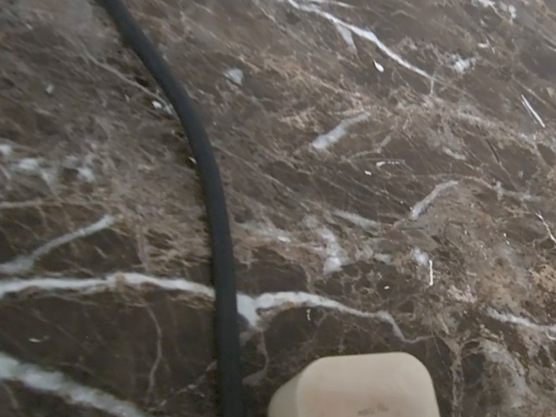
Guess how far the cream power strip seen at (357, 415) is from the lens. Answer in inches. 4.8 inches
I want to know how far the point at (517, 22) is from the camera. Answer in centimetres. 34.0 centimetres
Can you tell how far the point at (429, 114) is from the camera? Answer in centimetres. 24.8 centimetres
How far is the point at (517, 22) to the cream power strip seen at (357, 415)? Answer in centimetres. 33.7 centimetres
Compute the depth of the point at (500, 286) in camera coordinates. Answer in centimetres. 19.8 centimetres
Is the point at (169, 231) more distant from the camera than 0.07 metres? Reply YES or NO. YES
